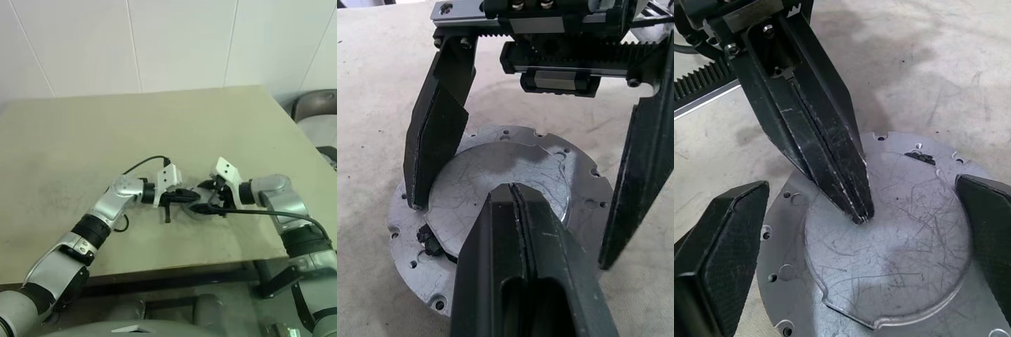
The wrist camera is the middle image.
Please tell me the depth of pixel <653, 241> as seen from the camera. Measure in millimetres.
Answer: 130 millimetres
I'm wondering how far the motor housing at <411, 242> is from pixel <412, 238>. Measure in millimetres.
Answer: 2 millimetres
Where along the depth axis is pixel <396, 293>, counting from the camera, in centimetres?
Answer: 11.8 centimetres
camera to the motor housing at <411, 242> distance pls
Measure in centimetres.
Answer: 11.4 centimetres
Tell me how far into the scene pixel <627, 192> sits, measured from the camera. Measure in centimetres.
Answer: 8.8 centimetres
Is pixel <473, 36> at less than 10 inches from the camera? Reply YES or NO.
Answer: YES
